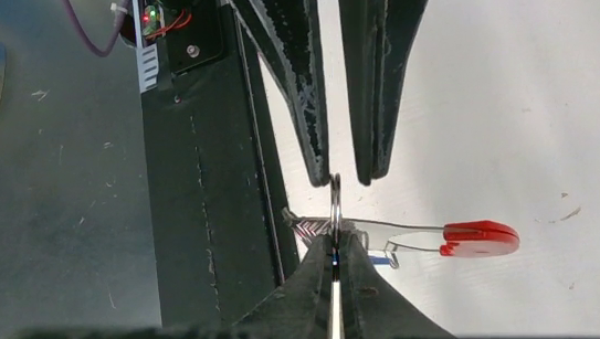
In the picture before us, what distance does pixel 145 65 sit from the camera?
0.574 metres

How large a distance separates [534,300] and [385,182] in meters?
0.156

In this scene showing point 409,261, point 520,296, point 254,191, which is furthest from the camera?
point 254,191

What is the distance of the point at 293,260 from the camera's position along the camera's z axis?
17.56 inches

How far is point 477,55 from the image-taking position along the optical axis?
0.418 m

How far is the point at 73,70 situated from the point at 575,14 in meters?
0.566

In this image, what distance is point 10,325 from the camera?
0.566 meters

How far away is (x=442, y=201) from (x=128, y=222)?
13.20 inches

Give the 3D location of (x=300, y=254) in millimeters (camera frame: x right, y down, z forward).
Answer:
(1, 79, 442)

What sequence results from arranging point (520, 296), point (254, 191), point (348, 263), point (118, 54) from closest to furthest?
point (348, 263) → point (520, 296) → point (254, 191) → point (118, 54)

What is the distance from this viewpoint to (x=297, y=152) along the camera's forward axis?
46.8 centimetres

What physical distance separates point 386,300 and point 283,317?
0.020m

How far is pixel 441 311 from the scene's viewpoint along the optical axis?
379 millimetres

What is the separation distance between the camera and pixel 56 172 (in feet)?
1.944

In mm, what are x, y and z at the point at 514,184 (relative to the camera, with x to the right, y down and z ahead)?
(177, 13, 380)

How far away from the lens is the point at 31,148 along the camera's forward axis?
2.037ft

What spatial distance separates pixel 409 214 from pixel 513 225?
86 millimetres

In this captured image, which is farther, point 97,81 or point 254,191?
point 97,81

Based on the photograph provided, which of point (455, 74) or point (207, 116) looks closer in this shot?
point (455, 74)

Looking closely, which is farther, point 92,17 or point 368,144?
point 92,17

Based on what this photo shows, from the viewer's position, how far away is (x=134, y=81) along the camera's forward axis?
0.579 meters

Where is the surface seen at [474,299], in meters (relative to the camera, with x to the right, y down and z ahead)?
(0.141, 0.105, 0.371)

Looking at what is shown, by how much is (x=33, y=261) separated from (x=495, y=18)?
0.563 metres
